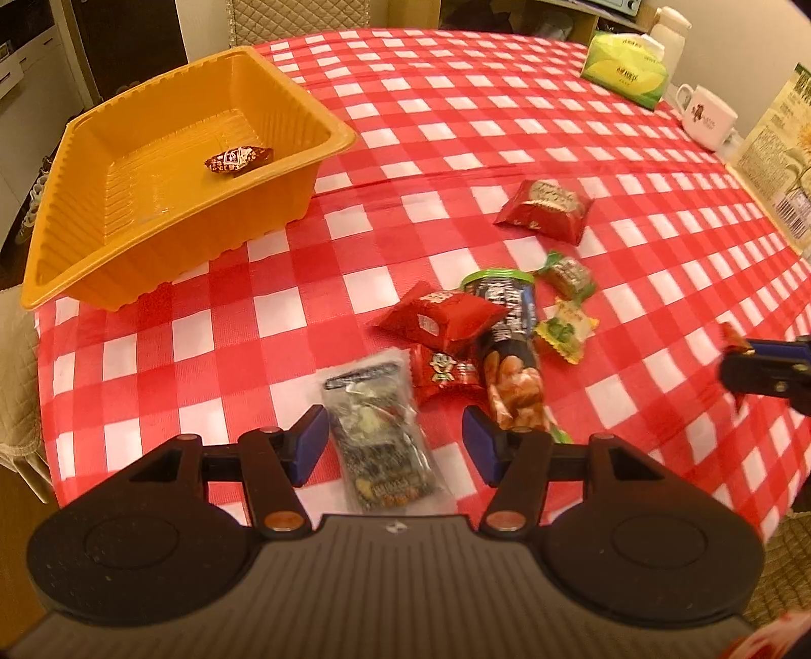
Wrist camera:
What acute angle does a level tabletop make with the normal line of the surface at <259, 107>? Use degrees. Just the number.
15
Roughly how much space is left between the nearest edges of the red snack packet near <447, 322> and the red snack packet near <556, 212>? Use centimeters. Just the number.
7.6
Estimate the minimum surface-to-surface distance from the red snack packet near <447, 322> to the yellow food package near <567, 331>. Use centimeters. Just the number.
2.8
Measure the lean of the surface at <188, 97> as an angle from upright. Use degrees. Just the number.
15
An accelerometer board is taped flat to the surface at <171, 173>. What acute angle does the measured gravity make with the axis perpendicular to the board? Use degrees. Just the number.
1
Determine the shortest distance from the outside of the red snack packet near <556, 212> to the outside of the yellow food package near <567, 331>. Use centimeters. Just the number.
4.2
